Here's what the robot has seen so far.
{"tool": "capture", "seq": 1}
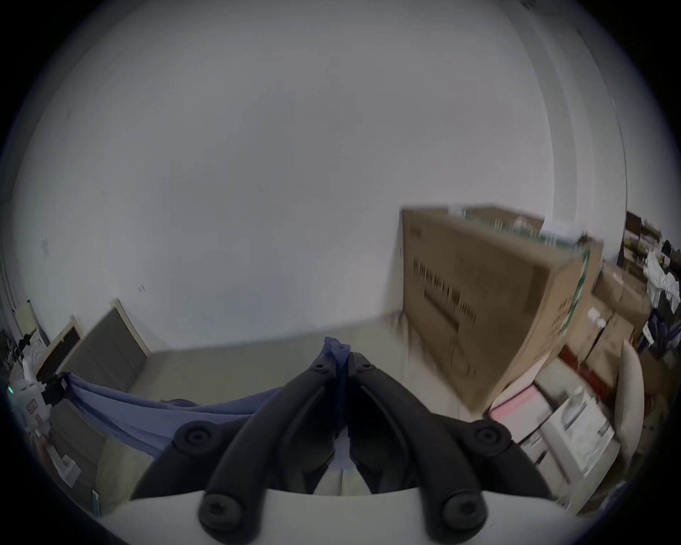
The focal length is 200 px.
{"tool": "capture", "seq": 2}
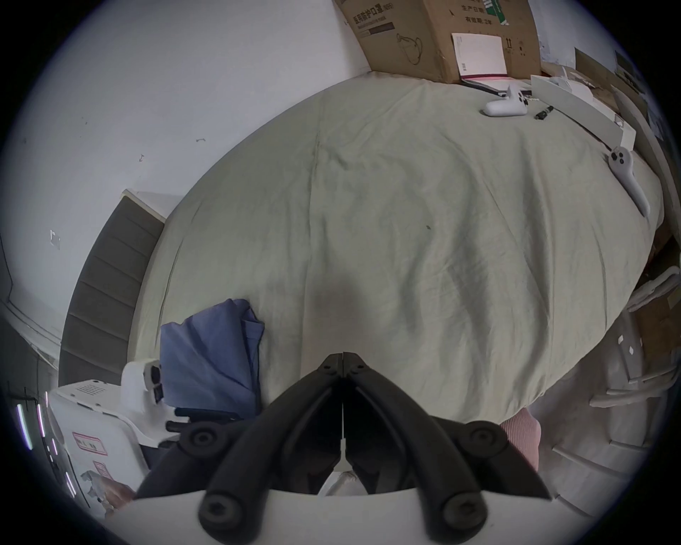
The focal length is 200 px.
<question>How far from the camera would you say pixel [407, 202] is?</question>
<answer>21 cm</answer>
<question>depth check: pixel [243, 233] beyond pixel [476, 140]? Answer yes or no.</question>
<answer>yes</answer>
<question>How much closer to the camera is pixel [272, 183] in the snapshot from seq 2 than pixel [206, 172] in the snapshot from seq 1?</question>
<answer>20 cm</answer>
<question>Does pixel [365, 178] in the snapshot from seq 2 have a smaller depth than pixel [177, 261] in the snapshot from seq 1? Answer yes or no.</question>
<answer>yes</answer>
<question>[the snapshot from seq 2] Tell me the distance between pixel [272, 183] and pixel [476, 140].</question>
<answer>37 cm</answer>
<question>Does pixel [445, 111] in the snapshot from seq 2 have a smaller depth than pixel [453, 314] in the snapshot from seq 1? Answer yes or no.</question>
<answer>yes</answer>
